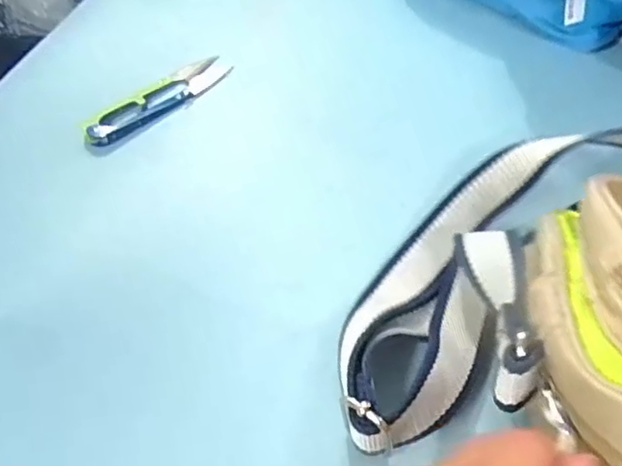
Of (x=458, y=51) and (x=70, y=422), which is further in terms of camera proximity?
(x=458, y=51)

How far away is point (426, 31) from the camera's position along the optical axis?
495mm

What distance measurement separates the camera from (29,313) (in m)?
0.33

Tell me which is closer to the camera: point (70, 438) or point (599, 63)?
point (70, 438)

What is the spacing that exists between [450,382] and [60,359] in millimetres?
200

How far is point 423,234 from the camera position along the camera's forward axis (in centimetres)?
36.7

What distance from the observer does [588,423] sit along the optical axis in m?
0.23

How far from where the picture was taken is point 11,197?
0.40m

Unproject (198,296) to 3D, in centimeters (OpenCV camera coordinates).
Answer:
(-6.6, 3.8, 35.3)

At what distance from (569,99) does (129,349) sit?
35.0 cm

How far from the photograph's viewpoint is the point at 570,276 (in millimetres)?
274

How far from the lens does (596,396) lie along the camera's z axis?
228 millimetres

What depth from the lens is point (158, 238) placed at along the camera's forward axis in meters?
0.39

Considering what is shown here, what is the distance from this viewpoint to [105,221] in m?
0.40

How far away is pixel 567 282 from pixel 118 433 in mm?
223

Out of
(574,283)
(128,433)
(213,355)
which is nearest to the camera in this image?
(574,283)

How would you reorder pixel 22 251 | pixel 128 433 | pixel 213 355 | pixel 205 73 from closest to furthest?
pixel 128 433
pixel 213 355
pixel 22 251
pixel 205 73

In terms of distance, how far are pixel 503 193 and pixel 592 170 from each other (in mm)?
71

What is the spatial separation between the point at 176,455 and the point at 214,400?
0.106ft

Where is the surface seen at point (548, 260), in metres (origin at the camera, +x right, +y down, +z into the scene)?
(0.112, 0.013, 0.290)

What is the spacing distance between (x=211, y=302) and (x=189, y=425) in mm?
74

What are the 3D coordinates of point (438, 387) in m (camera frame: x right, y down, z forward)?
(0.059, 0.072, 0.286)
